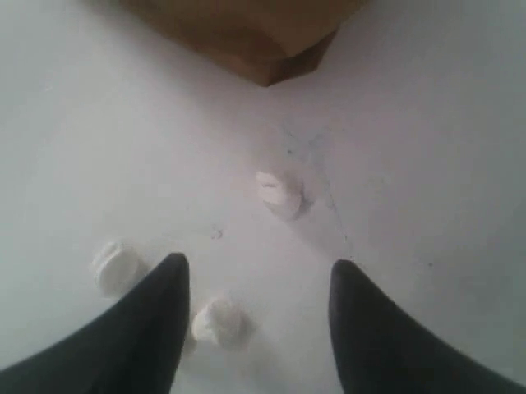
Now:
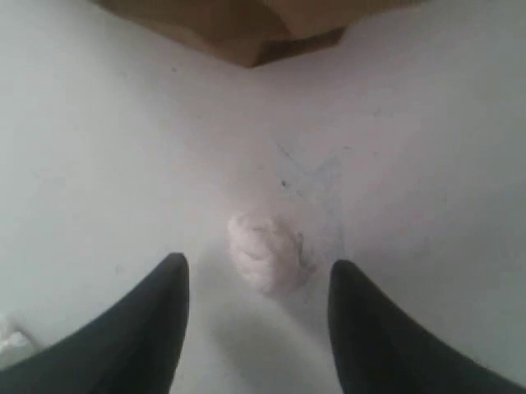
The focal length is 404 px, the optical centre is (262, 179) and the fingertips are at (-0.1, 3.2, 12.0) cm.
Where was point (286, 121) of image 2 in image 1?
[289, 115]
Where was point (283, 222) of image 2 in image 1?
[289, 174]
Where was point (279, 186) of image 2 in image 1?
[286, 154]
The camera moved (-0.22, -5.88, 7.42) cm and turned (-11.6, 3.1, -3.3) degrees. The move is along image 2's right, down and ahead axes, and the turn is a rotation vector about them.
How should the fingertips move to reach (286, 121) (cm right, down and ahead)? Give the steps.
Same point in image 1: (289, 115)
Lens distortion: small
Without the rotation = (289, 115) rotated by (11.6, -3.1, 3.3) degrees = (274, 29)
Parallax in y = 29 - 121 = -92 px
Pixels from centre = 29 - 179 = -150 px
Depth = (focal length * move down - pixels from centre * move ahead) / parallax = (404 * (-5.88) - (-150) * 7.42) / (-92) = (-2375.52 - (-1113)) / (-92) = -1262.52 / (-92) = 13.7 cm
Right of the camera = (x - centre x) * depth / focal length = (286 - 262) * 13.7 / 404 = 0.8 cm
Down from the camera = (y - centre y) * depth / focal length = (121 - 179) * 13.7 / 404 = -2.0 cm
Offset = (right, down, depth) - fingertips = (0.8, -2.0, 13.7) - (-0.1, 3.2, 12.0) = (0.9, -5.2, 1.7) cm
Between the fingers? no
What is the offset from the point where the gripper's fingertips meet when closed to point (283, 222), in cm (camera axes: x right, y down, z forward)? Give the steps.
Same point in image 1: (289, 174)
Lens distortion: small
Without the rotation = (289, 174) rotated by (11.6, -3.1, 3.3) degrees = (270, 92)
Parallax in y = 92 - 222 = -130 px
Pixels from centre = 92 - 179 = -87 px
Depth = (focal length * move down - pixels from centre * move ahead) / parallax = (404 * (-5.88) - (-87) * 7.42) / (-130) = (-2375.52 - (-645.54)) / (-130) = -1729.98 / (-130) = 13.3 cm
Right of the camera = (x - centre x) * depth / focal length = (283 - 262) * 13.3 / 404 = 0.7 cm
Down from the camera = (y - centre y) * depth / focal length = (222 - 179) * 13.3 / 404 = 1.4 cm
Offset = (right, down, depth) - fingertips = (0.7, 1.4, 13.3) - (-0.1, 3.2, 12.0) = (0.8, -1.8, 1.3) cm
Between the fingers? no
